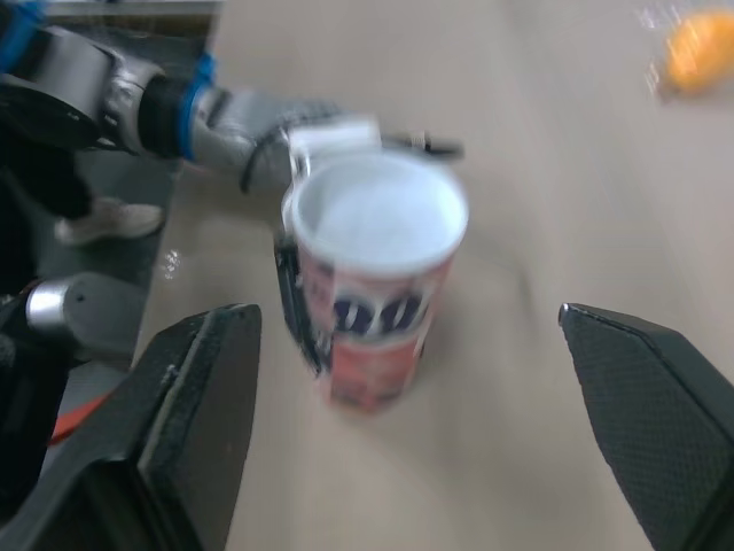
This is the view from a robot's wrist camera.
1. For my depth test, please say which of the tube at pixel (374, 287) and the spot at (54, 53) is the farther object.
The spot at (54, 53) is deeper.
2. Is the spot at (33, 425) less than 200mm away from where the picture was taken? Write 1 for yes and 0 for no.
0
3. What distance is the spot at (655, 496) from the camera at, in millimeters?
Close to 71mm.
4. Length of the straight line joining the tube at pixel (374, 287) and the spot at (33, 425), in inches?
Best guess: 13.8in.
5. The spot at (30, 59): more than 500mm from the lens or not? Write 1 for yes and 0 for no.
0
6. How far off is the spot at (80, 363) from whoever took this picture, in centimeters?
Somewhere near 43.2cm.
